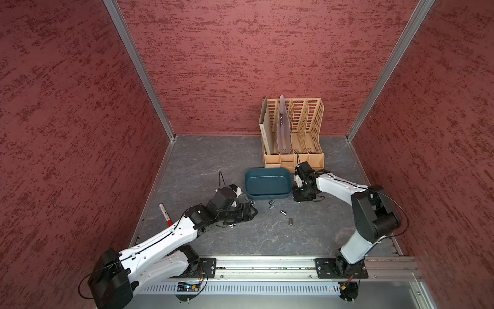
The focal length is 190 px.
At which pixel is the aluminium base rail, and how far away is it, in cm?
(234, 270), 75.9 cm
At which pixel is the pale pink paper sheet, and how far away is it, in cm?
(283, 140), 120.1 cm
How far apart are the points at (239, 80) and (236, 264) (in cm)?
85.4
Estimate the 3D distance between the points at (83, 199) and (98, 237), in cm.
16.4
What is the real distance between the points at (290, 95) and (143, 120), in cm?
78.4
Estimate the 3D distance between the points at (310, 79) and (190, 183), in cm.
84.1
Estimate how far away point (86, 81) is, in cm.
62.5
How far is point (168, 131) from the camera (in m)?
1.22
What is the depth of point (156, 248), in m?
0.46
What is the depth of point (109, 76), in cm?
72.6
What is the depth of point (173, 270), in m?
0.59
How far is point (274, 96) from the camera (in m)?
1.04
